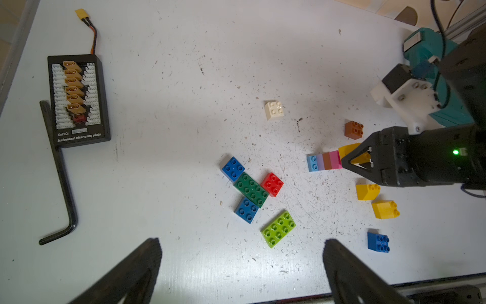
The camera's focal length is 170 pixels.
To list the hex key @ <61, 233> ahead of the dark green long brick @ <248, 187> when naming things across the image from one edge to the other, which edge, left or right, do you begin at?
left

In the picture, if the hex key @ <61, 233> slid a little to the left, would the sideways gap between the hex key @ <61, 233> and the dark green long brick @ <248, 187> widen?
yes

